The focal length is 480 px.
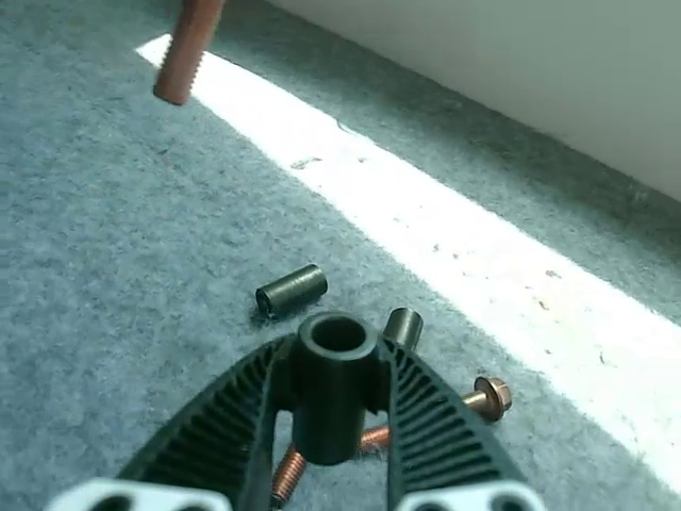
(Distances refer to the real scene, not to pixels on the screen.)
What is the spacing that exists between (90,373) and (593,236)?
1.053ft

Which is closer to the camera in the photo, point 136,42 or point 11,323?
point 11,323

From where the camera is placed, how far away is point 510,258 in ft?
1.02

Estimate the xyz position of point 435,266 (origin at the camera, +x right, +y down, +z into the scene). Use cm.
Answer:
(5.1, 0.7, 29.5)

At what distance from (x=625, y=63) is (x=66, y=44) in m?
0.49

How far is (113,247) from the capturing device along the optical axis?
265 mm

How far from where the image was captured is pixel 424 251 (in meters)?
0.30

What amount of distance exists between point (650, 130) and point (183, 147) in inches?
14.46

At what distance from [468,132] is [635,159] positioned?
0.461 ft

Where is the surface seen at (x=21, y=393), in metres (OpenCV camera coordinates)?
(-0.137, 0.057, 0.199)

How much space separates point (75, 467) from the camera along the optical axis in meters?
0.18

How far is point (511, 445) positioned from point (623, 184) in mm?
281

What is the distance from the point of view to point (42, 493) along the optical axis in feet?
0.57

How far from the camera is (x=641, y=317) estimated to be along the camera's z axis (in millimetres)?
291

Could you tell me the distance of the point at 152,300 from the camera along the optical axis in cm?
24.3

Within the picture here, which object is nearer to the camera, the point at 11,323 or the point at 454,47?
the point at 11,323

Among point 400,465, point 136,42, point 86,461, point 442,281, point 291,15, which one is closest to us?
point 400,465

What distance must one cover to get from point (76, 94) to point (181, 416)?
0.38 m

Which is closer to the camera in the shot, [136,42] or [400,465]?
[400,465]

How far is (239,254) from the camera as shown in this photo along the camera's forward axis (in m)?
0.28

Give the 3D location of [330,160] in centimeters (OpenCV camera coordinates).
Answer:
(-1.7, -7.3, 36.3)

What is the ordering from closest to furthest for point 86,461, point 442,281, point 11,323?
1. point 86,461
2. point 11,323
3. point 442,281

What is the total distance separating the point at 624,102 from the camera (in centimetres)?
39.5
